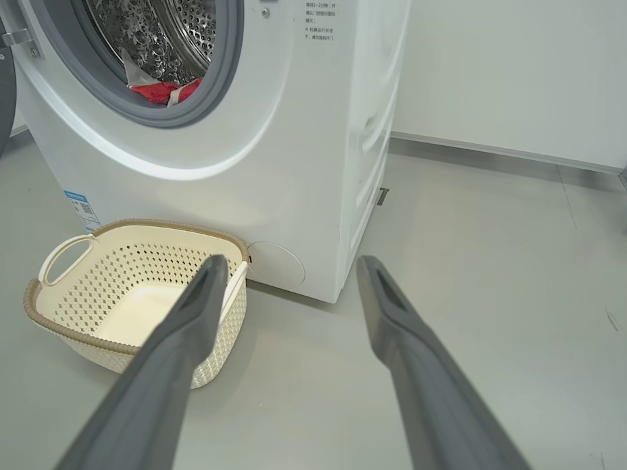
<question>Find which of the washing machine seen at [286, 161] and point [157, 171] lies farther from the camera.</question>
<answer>Of the washing machine seen at [286, 161] and point [157, 171], the more distant from the viewpoint is point [157, 171].</answer>
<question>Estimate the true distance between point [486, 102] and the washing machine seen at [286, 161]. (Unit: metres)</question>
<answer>The estimated distance from the washing machine seen at [286, 161] to point [486, 102] is 0.649 metres.</answer>
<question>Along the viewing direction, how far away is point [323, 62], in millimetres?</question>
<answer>Measured from the camera, point [323, 62] is 353 millimetres away.</answer>
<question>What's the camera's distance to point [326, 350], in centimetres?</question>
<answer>The range from the camera to point [326, 350] is 54.3 centimetres.</answer>
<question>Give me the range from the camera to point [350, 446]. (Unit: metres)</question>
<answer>Seen from the camera, point [350, 446] lies at a depth of 0.431 metres.</answer>
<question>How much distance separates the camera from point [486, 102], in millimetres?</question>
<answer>Point [486, 102] sits 856 millimetres from the camera.</answer>
